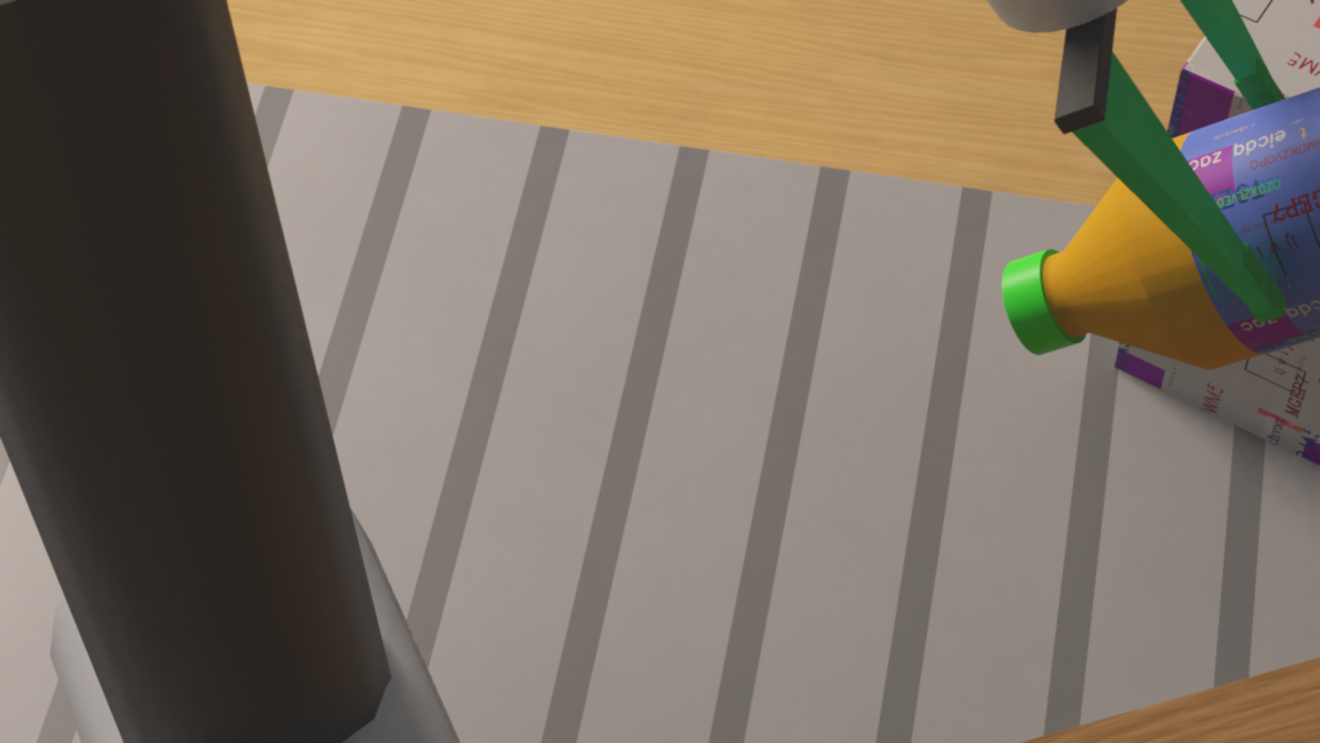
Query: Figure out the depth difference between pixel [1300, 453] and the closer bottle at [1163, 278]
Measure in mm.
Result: ~234 millimeters.
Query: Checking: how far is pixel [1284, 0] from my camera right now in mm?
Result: ~1015 millimeters.
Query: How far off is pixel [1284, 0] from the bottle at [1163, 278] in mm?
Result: ~189 millimeters.
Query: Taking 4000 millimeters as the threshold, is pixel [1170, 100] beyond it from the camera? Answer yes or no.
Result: No.
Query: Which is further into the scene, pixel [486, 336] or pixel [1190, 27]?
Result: Pixel [1190, 27].
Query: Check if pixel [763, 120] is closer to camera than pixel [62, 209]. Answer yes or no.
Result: No.
